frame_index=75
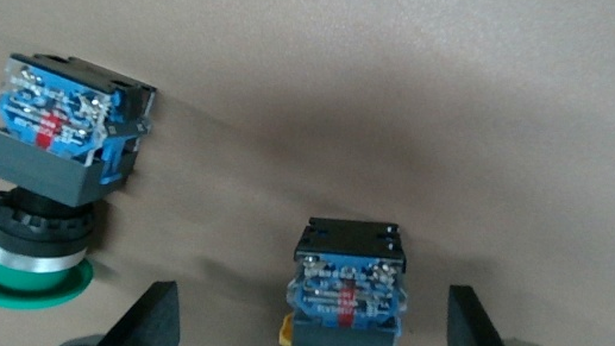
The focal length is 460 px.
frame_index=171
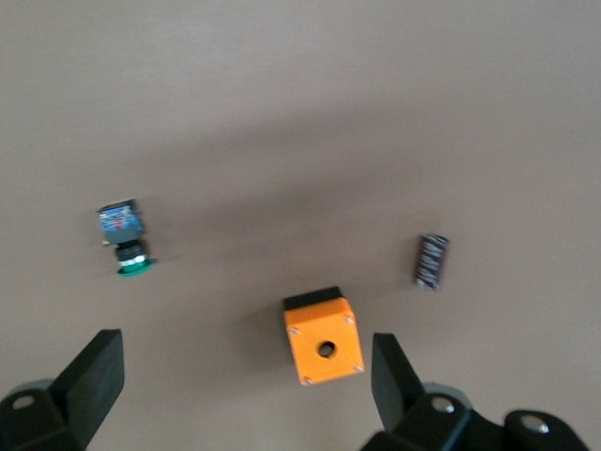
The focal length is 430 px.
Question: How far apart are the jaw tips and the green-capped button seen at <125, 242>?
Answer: 33.4 centimetres

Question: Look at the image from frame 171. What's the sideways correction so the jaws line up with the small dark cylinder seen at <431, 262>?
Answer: 19.1 centimetres right

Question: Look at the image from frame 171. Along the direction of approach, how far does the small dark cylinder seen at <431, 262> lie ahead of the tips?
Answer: 32.6 centimetres

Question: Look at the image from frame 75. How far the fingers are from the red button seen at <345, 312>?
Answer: 2.4 centimetres

